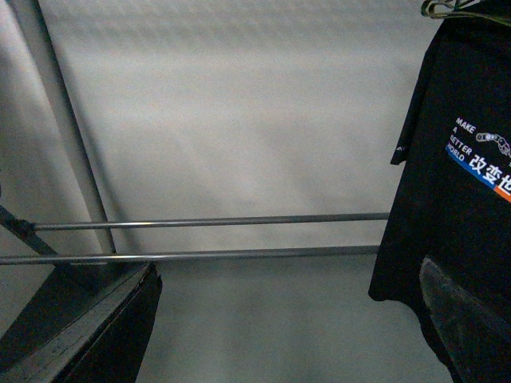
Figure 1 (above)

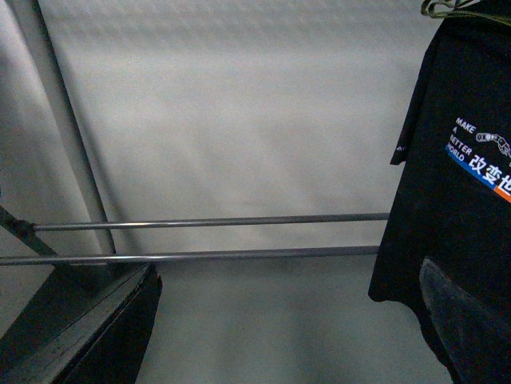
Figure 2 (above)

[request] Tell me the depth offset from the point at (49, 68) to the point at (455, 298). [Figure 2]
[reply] Approximately -0.998 metres.
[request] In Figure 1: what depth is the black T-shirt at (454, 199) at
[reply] Approximately 0.662 metres.
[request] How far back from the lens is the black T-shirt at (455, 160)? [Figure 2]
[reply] Approximately 0.640 metres.
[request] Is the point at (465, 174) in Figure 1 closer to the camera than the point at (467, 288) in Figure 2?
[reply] No.
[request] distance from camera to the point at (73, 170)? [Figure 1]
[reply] Approximately 1.228 metres.
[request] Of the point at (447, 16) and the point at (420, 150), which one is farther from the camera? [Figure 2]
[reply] The point at (420, 150).
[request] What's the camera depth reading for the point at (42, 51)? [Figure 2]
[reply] Approximately 1.047 metres.
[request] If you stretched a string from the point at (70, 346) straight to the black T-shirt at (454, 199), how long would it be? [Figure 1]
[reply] Approximately 0.752 metres.
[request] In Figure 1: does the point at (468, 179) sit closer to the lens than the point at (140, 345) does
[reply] No.
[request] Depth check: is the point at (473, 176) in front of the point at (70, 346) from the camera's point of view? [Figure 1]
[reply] No.
